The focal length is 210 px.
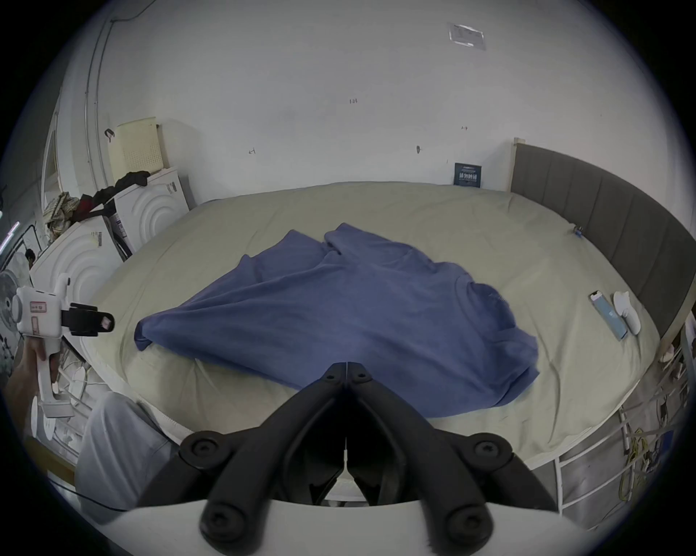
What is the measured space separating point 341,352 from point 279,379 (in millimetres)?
85

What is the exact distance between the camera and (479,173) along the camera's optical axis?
3.136 feet

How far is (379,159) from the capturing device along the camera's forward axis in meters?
1.011

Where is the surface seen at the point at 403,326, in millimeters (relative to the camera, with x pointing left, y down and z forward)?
(-73, 64, 263)

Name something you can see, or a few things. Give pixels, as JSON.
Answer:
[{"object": "phone", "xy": [609, 316]}, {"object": "headboard", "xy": [601, 211]}]

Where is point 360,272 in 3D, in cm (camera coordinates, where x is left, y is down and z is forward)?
(-2.1, -1.0, 35.8)

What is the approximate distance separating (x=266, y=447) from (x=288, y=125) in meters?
1.313

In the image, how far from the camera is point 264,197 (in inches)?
37.36

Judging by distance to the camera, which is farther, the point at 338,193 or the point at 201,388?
the point at 338,193

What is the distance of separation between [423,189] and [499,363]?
830mm

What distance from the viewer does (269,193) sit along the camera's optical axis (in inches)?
39.94

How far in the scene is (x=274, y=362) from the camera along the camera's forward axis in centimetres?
23.7

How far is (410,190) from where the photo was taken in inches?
32.63

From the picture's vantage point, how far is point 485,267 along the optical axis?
14.33 inches

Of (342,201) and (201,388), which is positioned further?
(342,201)

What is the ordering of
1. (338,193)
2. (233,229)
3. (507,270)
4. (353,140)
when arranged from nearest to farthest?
1. (507,270)
2. (233,229)
3. (338,193)
4. (353,140)

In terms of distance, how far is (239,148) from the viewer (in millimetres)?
1019

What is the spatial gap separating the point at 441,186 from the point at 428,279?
2.644 feet
